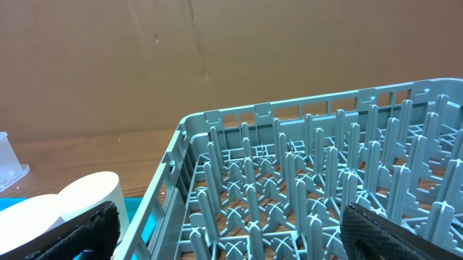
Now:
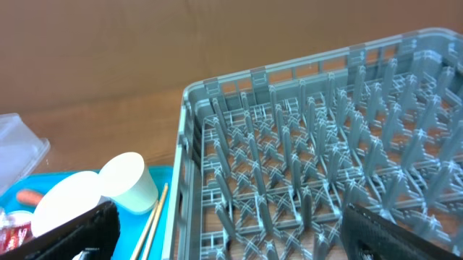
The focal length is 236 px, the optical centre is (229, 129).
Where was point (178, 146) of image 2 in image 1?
[161, 164]
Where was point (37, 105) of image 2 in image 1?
[33, 134]
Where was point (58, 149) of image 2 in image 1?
[35, 176]
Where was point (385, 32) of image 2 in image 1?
hidden
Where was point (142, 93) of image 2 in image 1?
[142, 131]
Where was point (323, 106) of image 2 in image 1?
[333, 147]
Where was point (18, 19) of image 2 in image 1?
[41, 49]
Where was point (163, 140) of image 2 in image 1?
[151, 173]
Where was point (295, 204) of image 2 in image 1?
[299, 251]
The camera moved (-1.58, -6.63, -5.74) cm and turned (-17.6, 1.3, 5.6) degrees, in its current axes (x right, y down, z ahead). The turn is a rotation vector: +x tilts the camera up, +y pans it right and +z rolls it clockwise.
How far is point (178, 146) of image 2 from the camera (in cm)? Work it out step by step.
Match in image 1: (161, 164)
Lens distortion: small
With the camera's turn undone = (161, 164) rotated by (17.6, -1.3, -5.6) degrees = (155, 98)
Shift in y = 98 − 146 = -48 px
Pixels from centre = 98 − 129 = -31 px
Depth = (focal length × move down − pixels from centre × move ahead) / shift = (236 × (-6.63) − (-31) × (-5.74)) / (-48) = (-1564.68 − 177.94) / (-48) = -1742.62 / (-48) = 36.3 cm
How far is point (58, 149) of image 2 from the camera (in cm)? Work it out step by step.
Match in image 1: (35, 176)
Lens distortion: small
With the camera's turn undone = (35, 176) rotated by (17.6, -1.3, -5.6) degrees = (33, 122)
Shift in y = 122 − 149 = -27 px
Pixels from centre = 122 − 129 = -7 px
Depth = (focal length × move down − pixels from centre × move ahead) / shift = (236 × (-6.63) − (-7) × (-5.74)) / (-27) = (-1564.68 − 40.18) / (-27) = -1604.86 / (-27) = 59.4 cm
